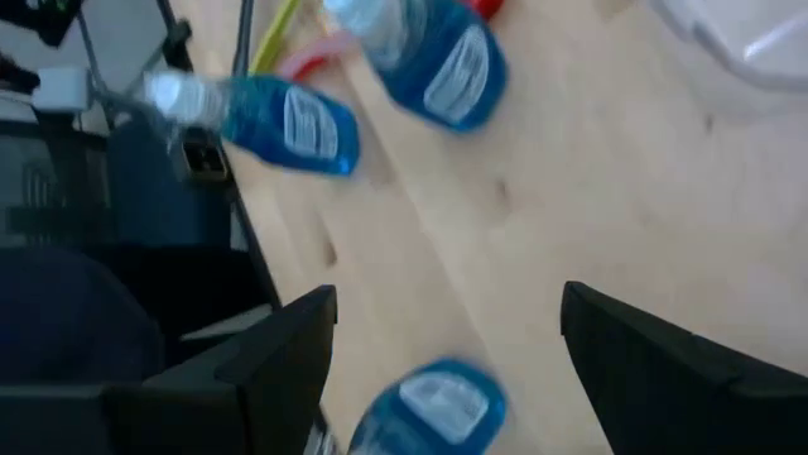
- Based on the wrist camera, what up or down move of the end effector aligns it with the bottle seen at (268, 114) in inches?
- 1.2 inches up
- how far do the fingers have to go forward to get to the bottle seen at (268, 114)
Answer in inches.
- 8.2 inches
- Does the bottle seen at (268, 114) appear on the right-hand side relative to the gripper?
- no
